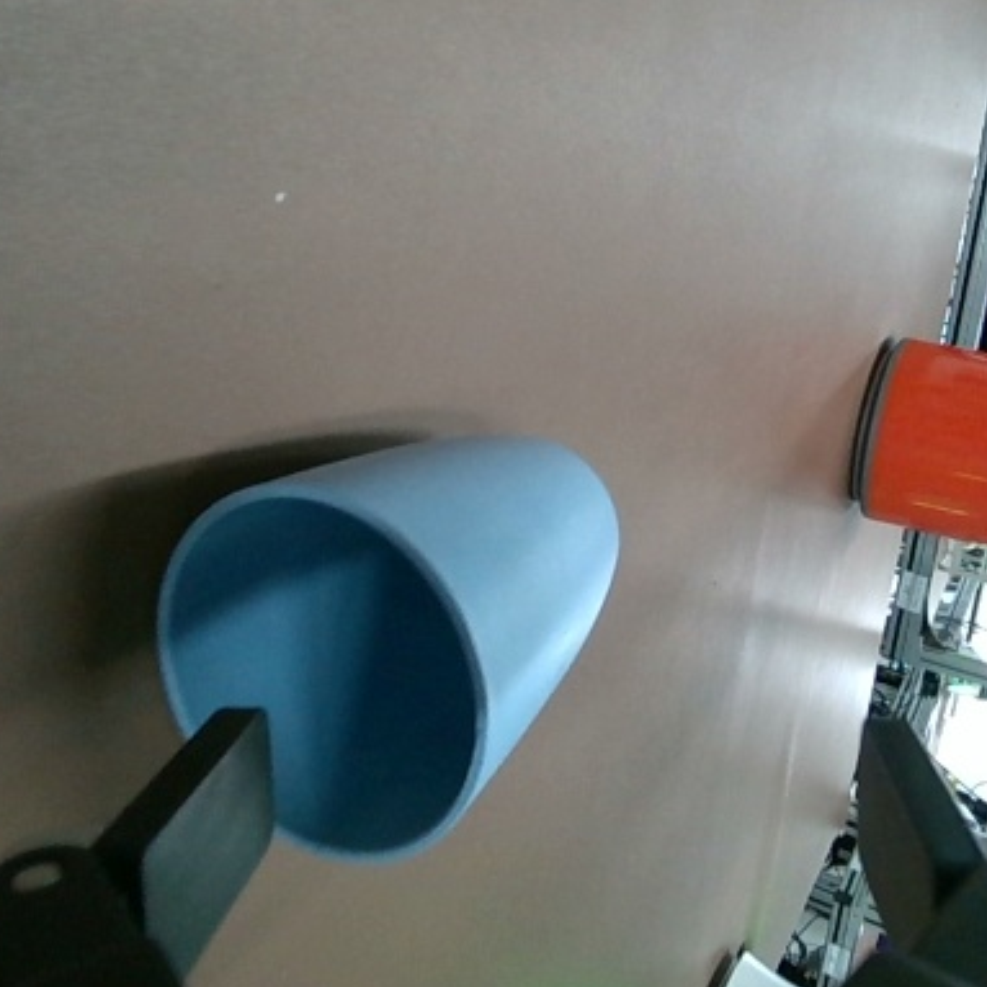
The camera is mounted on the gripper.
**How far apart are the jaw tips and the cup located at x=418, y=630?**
about 9.5 centimetres

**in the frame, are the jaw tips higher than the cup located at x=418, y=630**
no

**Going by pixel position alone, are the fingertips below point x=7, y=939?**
no

